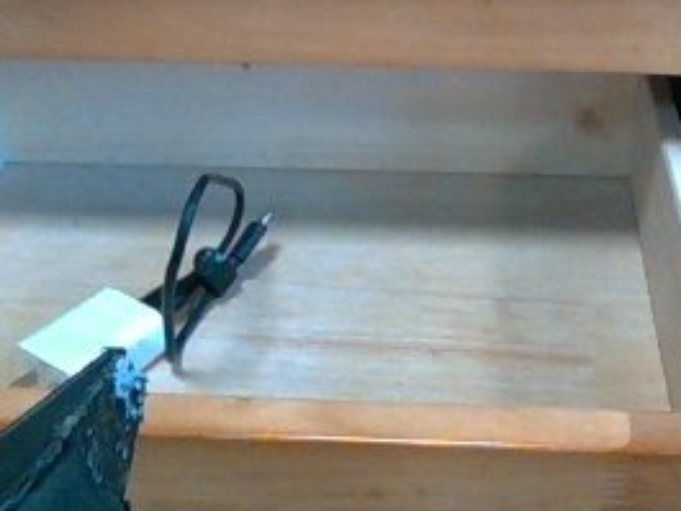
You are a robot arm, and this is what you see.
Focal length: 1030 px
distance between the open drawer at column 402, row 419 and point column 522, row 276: 22.4 centimetres
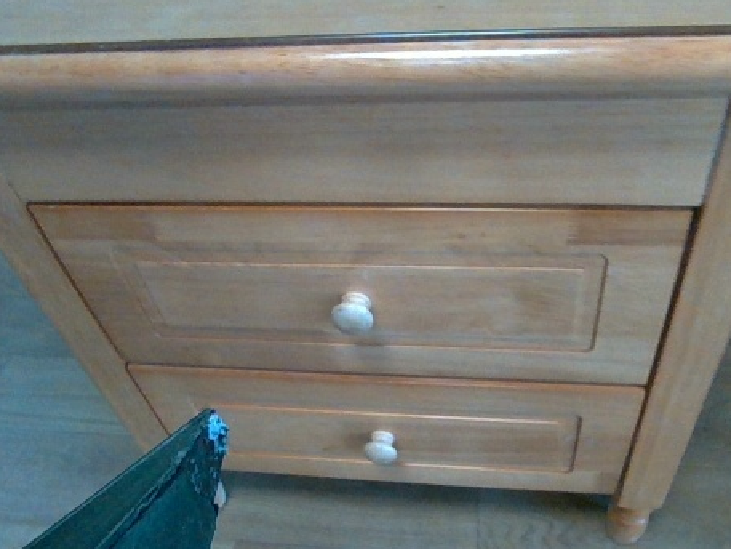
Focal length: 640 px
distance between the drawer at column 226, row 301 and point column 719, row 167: 29.2 centimetres
